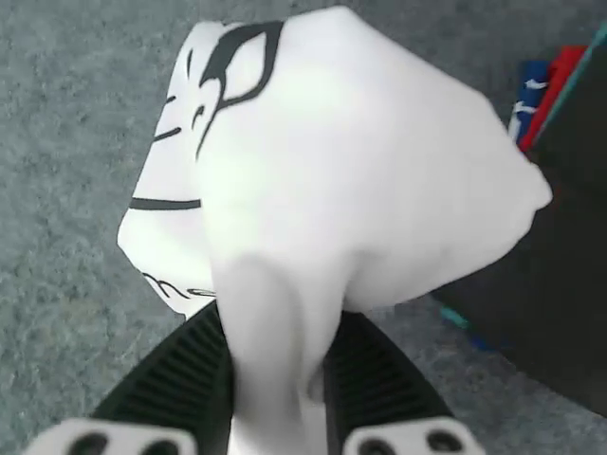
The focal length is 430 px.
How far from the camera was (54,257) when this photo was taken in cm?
31.7

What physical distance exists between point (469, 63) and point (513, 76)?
0.085ft

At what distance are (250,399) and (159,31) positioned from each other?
10.20 inches

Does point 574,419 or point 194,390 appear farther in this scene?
point 574,419

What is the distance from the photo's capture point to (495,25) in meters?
0.250

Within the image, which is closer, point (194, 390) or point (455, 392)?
point (194, 390)

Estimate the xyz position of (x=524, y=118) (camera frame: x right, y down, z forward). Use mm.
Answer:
(126, -59, 242)

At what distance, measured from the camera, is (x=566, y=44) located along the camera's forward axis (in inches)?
9.66

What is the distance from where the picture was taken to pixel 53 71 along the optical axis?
0.301 m

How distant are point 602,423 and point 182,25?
36.3 centimetres

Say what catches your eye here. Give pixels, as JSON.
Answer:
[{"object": "white shirt", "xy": [352, 191]}]

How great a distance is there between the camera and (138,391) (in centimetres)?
8.5

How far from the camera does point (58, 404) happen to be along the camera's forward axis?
321 millimetres

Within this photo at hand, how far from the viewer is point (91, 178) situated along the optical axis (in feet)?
0.996

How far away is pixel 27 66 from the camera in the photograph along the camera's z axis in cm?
30.4

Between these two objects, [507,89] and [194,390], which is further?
[507,89]

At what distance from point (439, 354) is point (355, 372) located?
0.202 m

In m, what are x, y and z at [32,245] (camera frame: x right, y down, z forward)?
(-0.197, 0.016, 0.319)
